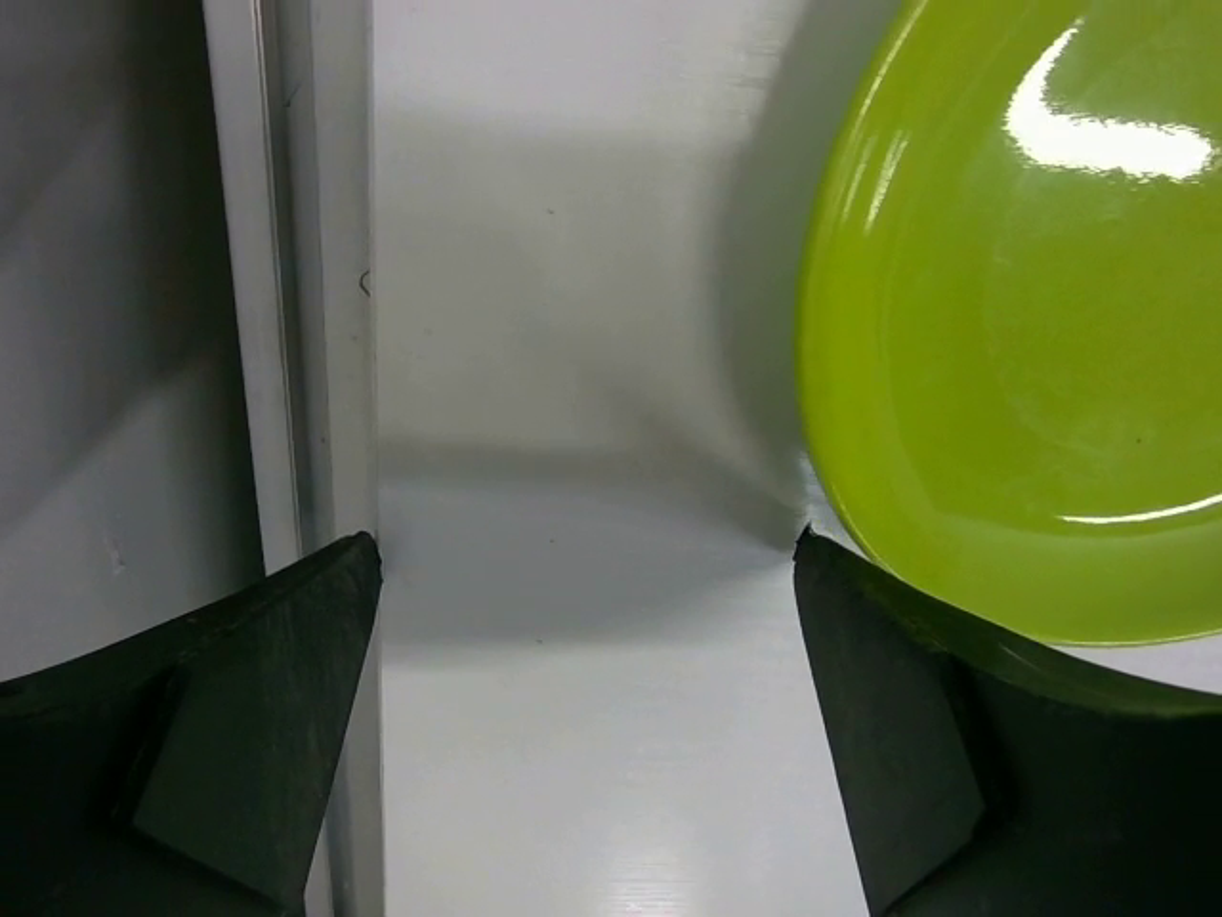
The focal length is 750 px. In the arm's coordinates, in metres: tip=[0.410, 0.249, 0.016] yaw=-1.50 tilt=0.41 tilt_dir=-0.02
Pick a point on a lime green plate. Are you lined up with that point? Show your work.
Lime green plate: pixel (1012, 325)
Where the gripper would land: (584, 544)
Error right in the picture ≈ 0.075 m
Error up in the picture ≈ 0.046 m
Picture right, in the arm's axes = (cos(yaw), sin(yaw)) = (cos(-1.50), sin(-1.50)) = (0.071, -0.997)
Picture up, in the arm's axes = (-sin(yaw), cos(yaw)) = (0.997, 0.071)
Move = error right · picture right + error up · picture up = 0.075 · (0.071, -0.997) + 0.046 · (0.997, 0.071) = (0.051, -0.072) m
Goal = tip + move = (0.410, 0.249) + (0.051, -0.072) = (0.461, 0.177) m
Distance to move = √(0.051² + (-0.072)²) = 0.088 m
Lined up (within 0.02 m)? 0.088 ≥ 0.02, so no
